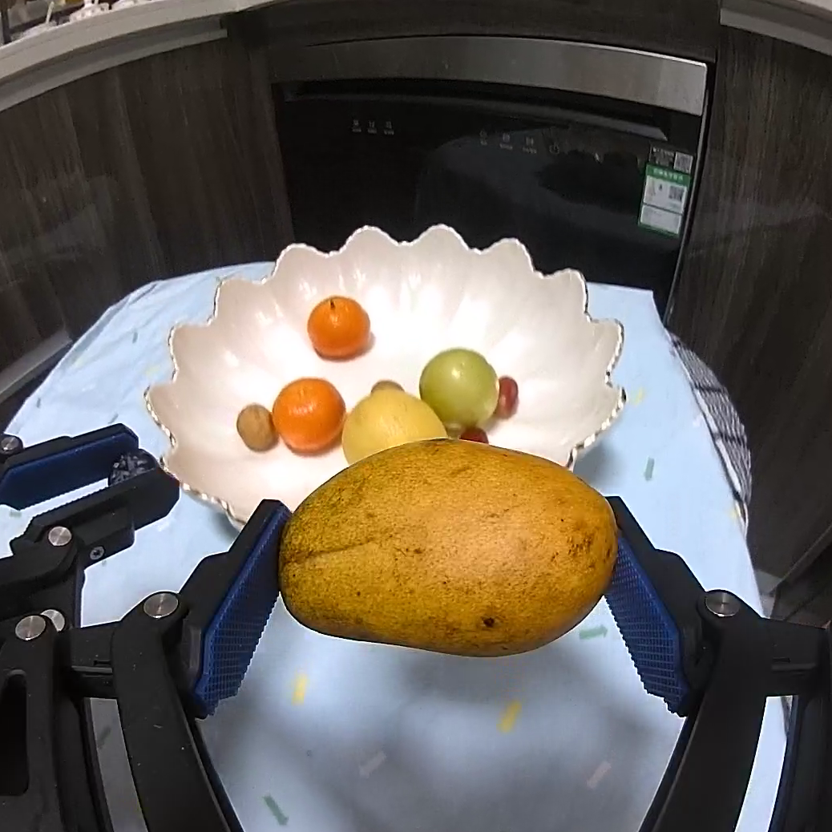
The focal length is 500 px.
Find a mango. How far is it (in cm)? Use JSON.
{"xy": [442, 545], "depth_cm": 8.8}
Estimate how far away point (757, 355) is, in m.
0.447
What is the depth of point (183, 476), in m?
0.215
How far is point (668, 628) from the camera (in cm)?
6.9
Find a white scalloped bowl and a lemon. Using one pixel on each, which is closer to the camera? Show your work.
White scalloped bowl: at (434, 295), depth: about 39.0 cm
Lemon: at (389, 418), depth: about 24.8 cm
Comparison: 24.8 < 39.0
Answer: lemon
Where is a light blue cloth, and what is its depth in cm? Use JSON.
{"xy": [345, 751], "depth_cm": 16.8}
